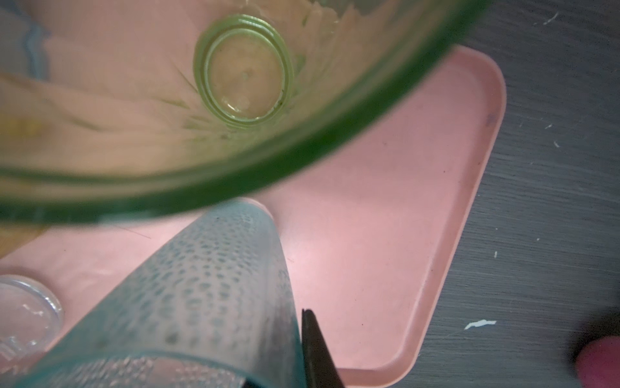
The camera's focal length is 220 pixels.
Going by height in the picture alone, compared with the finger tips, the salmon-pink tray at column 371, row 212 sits higher.
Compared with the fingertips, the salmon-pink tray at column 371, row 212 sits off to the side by 6.2 cm to the right.
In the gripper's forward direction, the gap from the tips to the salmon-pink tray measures 8.7 cm.
